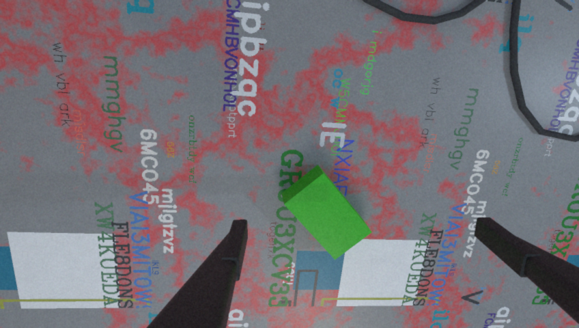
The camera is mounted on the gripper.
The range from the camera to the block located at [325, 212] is 15.3 centimetres.
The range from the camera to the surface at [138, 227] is 15.8 centimetres.
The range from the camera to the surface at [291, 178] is 15.9 centimetres.
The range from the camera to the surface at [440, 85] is 15.3 centimetres.
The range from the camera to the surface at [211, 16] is 13.3 centimetres.
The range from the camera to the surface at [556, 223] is 18.5 centimetres.
